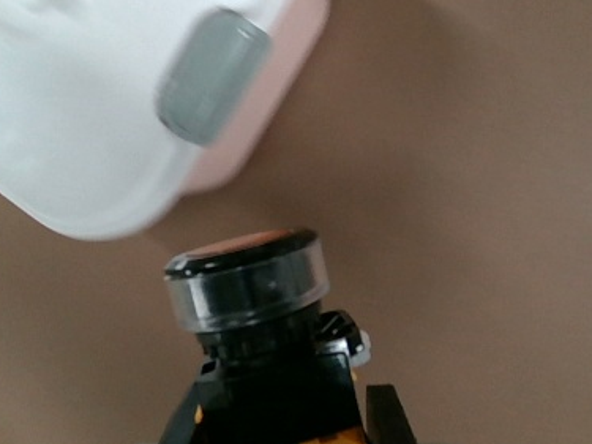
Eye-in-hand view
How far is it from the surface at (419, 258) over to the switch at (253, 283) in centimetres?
Around 31.5 centimetres

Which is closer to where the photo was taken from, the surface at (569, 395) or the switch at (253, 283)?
The switch at (253, 283)

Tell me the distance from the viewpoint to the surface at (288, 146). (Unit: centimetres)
Around 45.3 centimetres

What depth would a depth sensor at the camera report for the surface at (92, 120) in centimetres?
Around 32.4 centimetres

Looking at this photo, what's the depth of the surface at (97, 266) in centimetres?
Around 51.0 centimetres

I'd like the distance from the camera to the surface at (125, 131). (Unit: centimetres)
Around 31.8 centimetres

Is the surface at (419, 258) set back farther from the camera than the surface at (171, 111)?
Yes

